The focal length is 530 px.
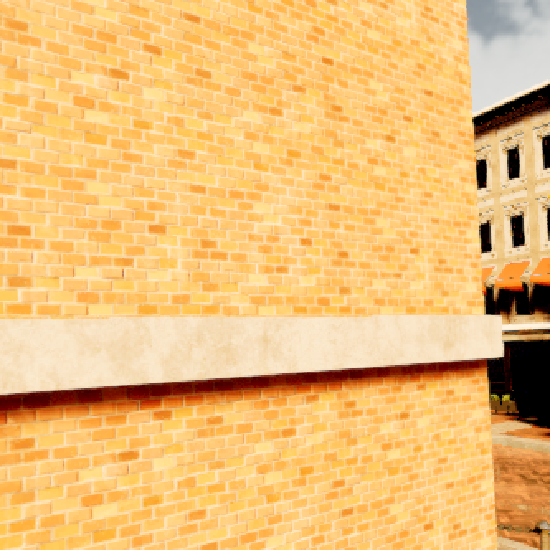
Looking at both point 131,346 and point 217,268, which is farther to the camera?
point 217,268

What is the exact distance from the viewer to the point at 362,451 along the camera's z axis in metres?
4.00

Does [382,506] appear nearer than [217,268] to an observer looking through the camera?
No

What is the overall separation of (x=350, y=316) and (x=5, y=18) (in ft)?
9.60

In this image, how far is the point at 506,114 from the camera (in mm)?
24445

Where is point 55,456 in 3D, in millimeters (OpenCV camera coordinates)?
(-1215, 1009, 2795)

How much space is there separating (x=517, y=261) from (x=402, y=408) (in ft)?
71.0

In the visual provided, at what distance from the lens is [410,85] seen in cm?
482

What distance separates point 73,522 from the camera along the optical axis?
2.79 meters

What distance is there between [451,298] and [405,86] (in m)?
1.89

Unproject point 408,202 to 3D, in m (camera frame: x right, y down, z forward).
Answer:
(1.13, -0.60, 4.63)

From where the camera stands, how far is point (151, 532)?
302 cm

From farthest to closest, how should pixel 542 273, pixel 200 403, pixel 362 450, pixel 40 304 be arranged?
pixel 542 273, pixel 362 450, pixel 200 403, pixel 40 304

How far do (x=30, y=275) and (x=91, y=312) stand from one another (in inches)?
15.3

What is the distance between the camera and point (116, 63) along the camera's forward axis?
10.9ft

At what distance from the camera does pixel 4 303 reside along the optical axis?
2769mm

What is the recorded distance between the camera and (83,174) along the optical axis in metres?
3.11

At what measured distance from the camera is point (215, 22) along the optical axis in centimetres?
376

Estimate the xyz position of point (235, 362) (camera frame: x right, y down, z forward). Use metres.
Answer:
(-0.26, 0.58, 3.38)

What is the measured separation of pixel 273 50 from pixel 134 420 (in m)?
2.80

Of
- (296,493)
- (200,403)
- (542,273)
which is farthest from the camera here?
(542,273)

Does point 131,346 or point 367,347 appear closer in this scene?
point 131,346

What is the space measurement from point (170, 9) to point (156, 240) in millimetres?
1541
